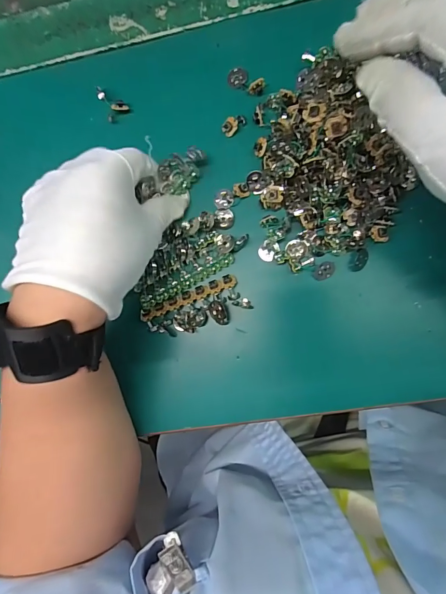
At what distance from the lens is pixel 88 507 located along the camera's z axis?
0.773 feet

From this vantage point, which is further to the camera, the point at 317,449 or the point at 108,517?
the point at 317,449

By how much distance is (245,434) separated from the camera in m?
0.335

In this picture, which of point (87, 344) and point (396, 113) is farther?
point (87, 344)

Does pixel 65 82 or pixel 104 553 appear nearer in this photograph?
pixel 104 553

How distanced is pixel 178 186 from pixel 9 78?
178 millimetres

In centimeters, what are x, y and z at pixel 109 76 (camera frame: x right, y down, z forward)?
(-9.0, -17.5, 29.7)

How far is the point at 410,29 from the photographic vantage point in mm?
166

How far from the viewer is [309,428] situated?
14.39 inches

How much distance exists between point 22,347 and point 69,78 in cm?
23.7

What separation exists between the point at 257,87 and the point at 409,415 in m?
0.290

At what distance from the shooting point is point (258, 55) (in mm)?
284

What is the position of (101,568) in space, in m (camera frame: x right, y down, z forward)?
(-0.080, 0.179, 0.247)

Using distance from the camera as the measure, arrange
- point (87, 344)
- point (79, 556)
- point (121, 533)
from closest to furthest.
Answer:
point (87, 344) < point (79, 556) < point (121, 533)

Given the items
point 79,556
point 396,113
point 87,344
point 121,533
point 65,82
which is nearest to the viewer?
point 396,113

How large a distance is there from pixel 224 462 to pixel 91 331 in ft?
0.627

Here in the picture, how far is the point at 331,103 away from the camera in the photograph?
253mm

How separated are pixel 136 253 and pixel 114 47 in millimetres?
196

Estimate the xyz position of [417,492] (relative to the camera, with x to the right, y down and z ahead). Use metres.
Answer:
(0.117, 0.117, 0.224)

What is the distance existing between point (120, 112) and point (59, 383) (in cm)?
21.6

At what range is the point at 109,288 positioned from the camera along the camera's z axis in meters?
0.205

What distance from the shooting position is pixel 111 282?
0.674ft

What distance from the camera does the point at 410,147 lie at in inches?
6.79
